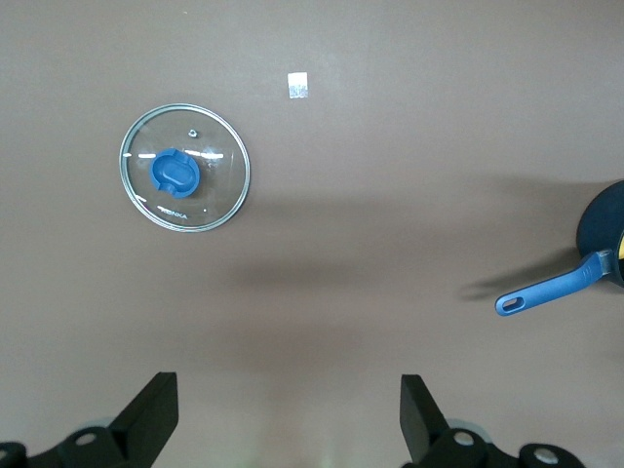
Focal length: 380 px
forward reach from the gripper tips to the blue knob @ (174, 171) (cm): 30.6
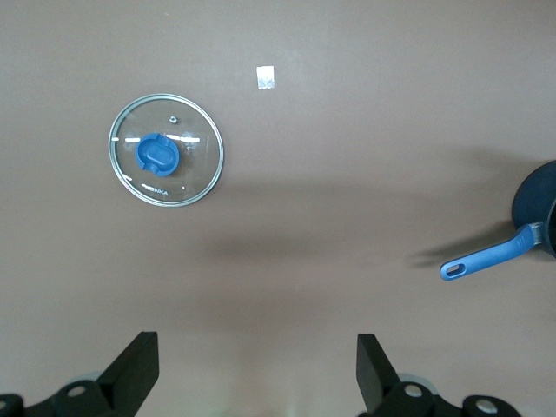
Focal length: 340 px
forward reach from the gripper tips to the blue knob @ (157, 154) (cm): 31.1
